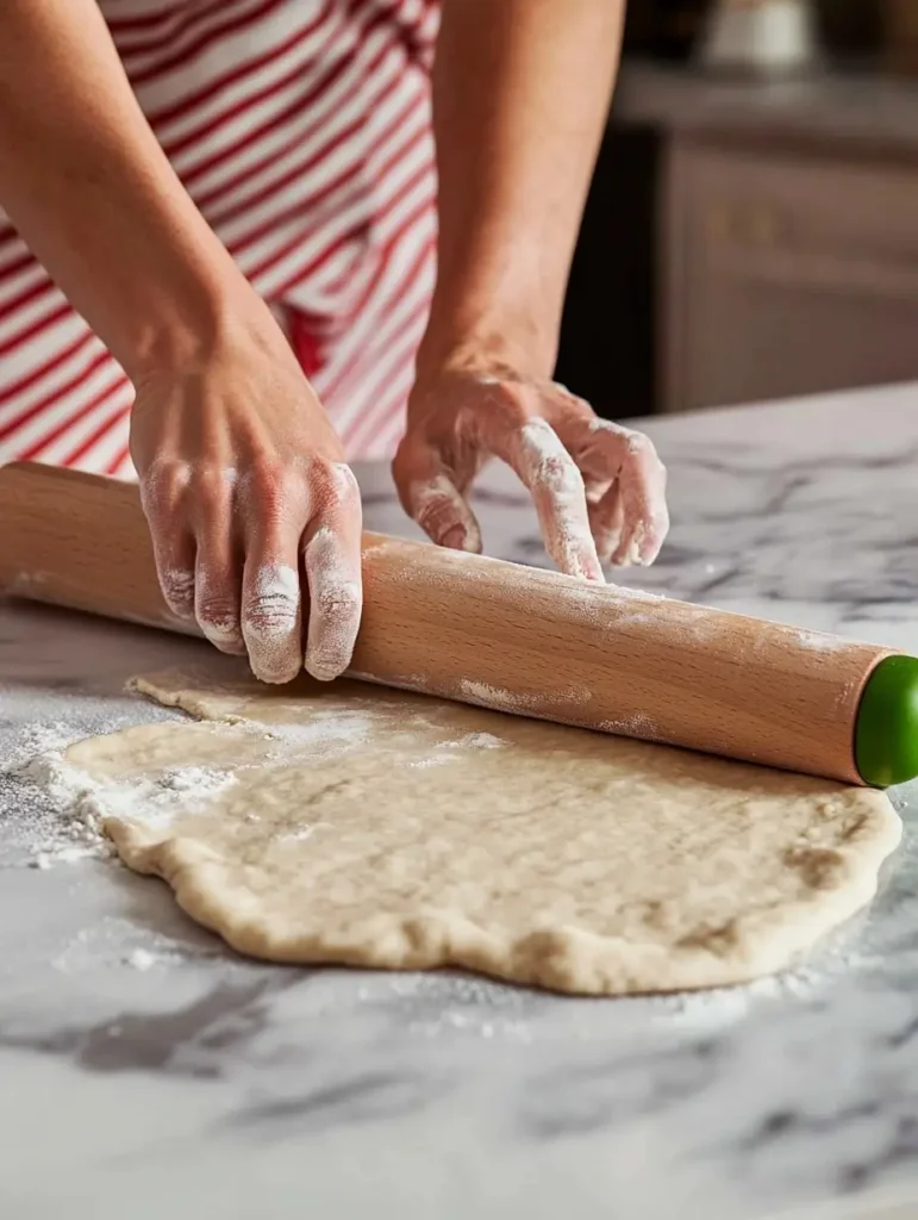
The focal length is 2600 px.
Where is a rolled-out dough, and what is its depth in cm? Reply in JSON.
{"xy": [481, 841], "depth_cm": 82.7}
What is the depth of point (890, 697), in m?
0.85
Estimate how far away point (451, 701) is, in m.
0.94
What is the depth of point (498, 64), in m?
1.20
